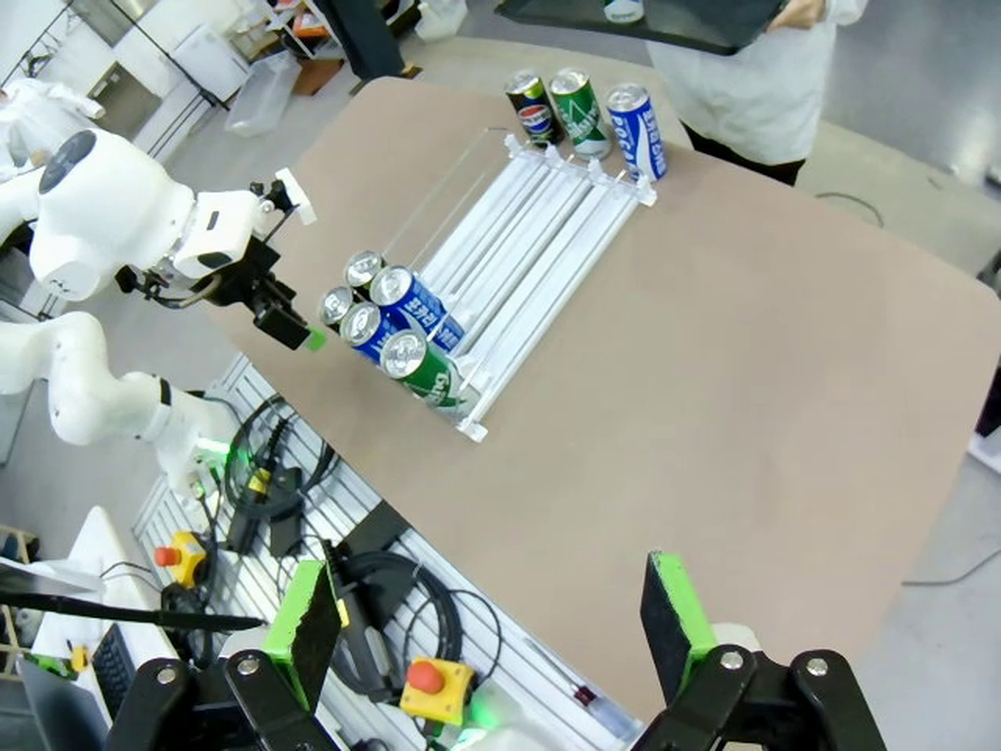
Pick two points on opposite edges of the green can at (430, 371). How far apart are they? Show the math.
Physical size ~ 5.1 cm
Opposite edges: (413, 392), (446, 354)
Size in pixels = sqrt((446 - 413)**2 + (392 - 354)**2) = 50 px
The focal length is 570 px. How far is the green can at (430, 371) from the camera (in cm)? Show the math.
Distance = focal length * physical size / size in pixels = 570 * 5.1 / 50 = 58.1 cm
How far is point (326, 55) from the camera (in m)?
2.937
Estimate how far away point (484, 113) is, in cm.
86.3
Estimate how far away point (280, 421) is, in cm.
97.1
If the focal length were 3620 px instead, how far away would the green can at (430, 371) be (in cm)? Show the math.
Distance = focal length * physical size / size in pixels = 3620 * 5.1 / 50 = 369.2 cm
